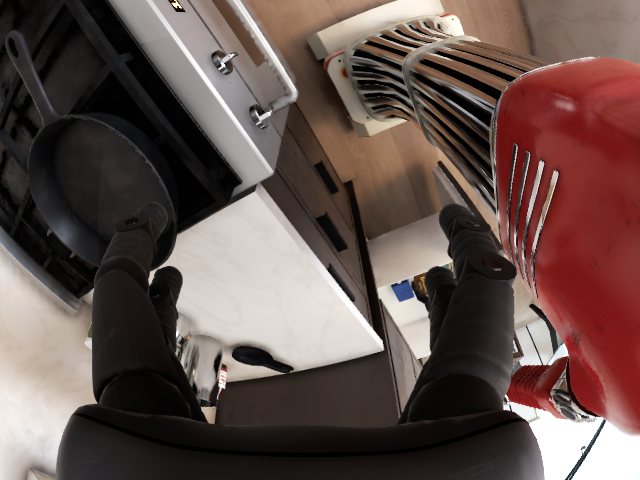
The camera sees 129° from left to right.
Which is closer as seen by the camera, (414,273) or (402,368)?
(402,368)

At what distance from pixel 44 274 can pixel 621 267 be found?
0.94 meters

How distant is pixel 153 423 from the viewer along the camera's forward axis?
30 mm

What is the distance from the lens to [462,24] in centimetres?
86.2

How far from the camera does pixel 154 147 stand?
281 mm

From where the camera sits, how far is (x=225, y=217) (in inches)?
16.24

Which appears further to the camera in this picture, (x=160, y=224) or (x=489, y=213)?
(x=489, y=213)

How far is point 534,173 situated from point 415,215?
56.11 inches

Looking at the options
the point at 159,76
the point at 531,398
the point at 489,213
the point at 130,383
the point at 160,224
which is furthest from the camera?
the point at 489,213

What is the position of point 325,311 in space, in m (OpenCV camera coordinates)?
(0.012, 0.152, 0.590)

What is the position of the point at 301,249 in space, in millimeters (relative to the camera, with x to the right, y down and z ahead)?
(-30, 16, 465)

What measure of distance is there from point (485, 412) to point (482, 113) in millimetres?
402

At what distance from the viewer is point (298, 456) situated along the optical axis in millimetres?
26

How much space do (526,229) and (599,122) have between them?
0.14m

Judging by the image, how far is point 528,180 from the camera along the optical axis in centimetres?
21.3

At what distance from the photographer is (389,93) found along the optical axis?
2.436ft

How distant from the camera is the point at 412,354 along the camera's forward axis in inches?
46.02

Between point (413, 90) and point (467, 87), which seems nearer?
point (467, 87)

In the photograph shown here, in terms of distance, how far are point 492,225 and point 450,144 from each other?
58.47 inches

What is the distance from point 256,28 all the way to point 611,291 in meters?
0.57

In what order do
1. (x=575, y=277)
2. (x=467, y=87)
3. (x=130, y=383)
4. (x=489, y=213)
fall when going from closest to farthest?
1. (x=130, y=383)
2. (x=575, y=277)
3. (x=467, y=87)
4. (x=489, y=213)

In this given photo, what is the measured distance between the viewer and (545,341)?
2501 mm

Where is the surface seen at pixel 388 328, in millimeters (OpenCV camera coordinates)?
(218, 282, 856)
